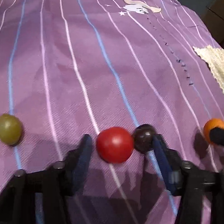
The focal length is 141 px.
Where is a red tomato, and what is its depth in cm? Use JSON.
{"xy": [114, 144], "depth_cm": 10.5}
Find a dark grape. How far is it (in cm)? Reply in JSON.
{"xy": [144, 136], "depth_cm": 12.2}
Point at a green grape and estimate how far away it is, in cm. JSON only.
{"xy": [9, 132], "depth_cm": 8.6}
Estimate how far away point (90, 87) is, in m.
0.148
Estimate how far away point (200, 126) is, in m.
0.175
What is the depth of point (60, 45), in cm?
15.7
